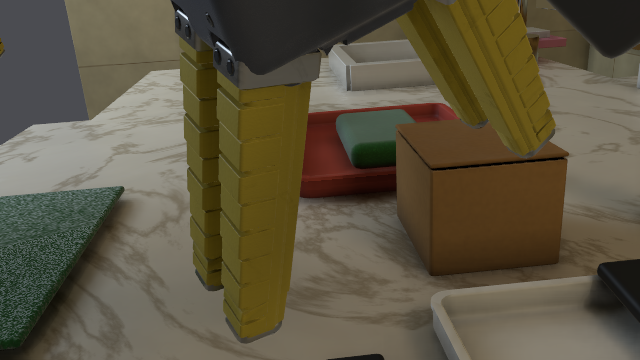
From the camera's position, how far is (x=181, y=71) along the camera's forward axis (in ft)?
0.61

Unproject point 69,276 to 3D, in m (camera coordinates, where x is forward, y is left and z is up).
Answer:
(0.554, 0.244, -0.094)

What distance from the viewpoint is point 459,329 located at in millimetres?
422

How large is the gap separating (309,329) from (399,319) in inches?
2.82

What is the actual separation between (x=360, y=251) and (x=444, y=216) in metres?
0.11

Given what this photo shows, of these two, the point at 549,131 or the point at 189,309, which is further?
the point at 189,309

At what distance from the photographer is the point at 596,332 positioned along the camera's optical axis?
409 mm

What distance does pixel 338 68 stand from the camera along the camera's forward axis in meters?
1.46

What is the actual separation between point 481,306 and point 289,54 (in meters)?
0.34

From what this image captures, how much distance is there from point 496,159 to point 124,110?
1004 millimetres

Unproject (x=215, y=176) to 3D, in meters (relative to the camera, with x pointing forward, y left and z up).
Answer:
(0.198, 0.036, 0.001)

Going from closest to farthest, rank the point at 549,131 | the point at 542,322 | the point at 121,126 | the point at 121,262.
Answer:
the point at 549,131 < the point at 542,322 < the point at 121,262 < the point at 121,126

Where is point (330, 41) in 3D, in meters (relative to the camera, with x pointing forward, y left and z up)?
(0.158, -0.003, 0.038)

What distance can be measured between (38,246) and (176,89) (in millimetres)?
964

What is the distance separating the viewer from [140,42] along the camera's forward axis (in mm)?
2025

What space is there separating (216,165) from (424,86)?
117.9 centimetres

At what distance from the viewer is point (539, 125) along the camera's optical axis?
0.24m

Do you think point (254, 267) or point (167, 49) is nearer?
point (254, 267)

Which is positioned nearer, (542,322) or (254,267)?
(254,267)

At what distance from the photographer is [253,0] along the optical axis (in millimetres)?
135

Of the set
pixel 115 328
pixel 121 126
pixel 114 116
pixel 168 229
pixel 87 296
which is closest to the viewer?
pixel 115 328

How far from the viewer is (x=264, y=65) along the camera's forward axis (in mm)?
146

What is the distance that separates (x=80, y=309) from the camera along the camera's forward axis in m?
0.49
